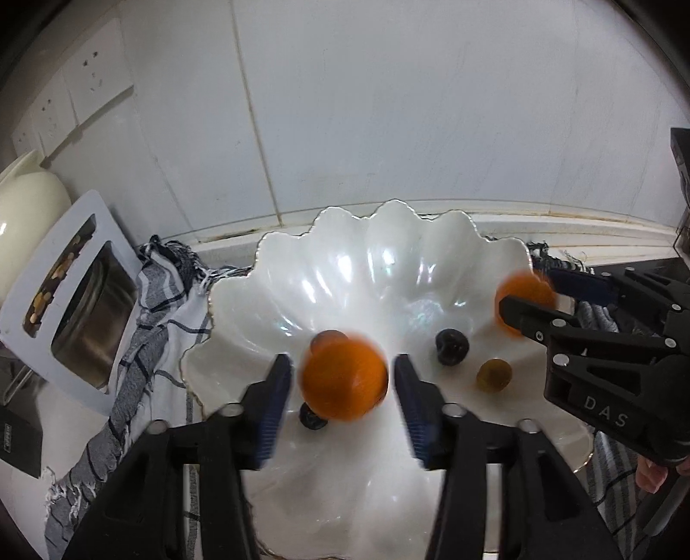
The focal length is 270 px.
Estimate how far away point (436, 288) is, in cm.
24.1
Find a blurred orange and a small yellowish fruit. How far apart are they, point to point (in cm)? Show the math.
Blurred orange: pixel (344, 378), depth ~ 9.5 cm
Small yellowish fruit: pixel (493, 375), depth ~ 16.6 cm
Gap in the image plane ~ 11.5 cm
Depth gap = 16.6 - 9.5 = 7.1 cm
Distance = sqrt(gap in the image plane**2 + depth gap**2) = sqrt(11.5**2 + 7.1**2) = 13.5 cm
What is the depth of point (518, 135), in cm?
19.2
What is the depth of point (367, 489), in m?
0.140
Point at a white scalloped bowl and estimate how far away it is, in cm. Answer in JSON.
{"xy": [388, 258], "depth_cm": 24.8}
